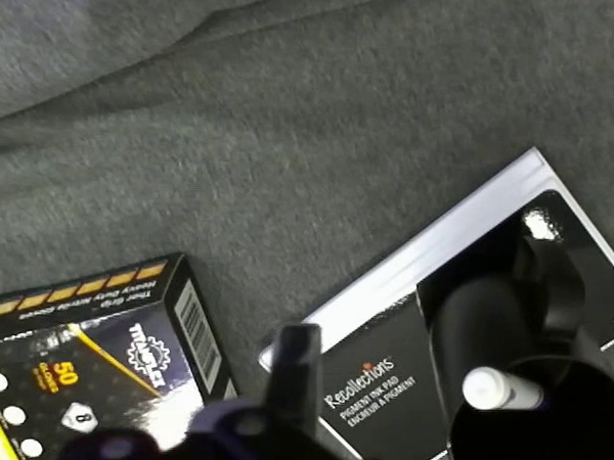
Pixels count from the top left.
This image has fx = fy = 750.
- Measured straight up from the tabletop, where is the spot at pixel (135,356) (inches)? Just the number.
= 2.4
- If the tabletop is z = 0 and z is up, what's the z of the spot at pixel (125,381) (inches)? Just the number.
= 2.4
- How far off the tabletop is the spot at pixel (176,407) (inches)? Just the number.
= 2.4
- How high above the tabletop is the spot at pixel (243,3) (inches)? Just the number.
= 1.0
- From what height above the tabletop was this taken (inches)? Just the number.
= 15.9
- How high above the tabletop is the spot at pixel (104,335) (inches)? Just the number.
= 2.4
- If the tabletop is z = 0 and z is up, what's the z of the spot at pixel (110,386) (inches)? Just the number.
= 2.4
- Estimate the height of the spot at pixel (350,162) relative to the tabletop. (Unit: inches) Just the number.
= 0.0
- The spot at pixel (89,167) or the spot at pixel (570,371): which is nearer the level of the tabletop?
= spot at pixel (89,167)
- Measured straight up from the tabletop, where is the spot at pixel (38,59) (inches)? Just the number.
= 1.3
